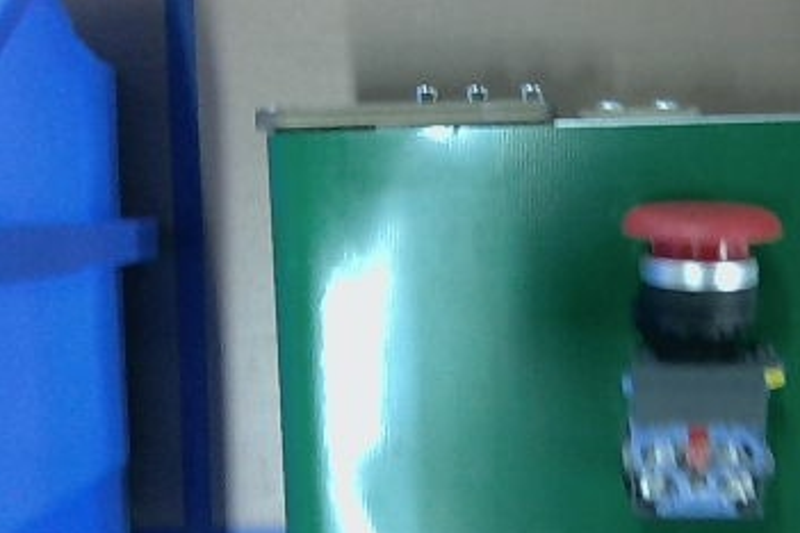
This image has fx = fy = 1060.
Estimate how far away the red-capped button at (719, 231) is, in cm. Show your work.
Physical span ≈ 4.2 cm
Opposite edges: (623, 231), (782, 231)
Apparent span = 782 - 623 = 159 px
Depth = focal length · physical span / apparent span = 1060 · 4.2 / 159 = 28.0 cm
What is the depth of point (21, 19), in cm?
27.1
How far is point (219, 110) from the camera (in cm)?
35.5
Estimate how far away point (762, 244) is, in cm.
28.2
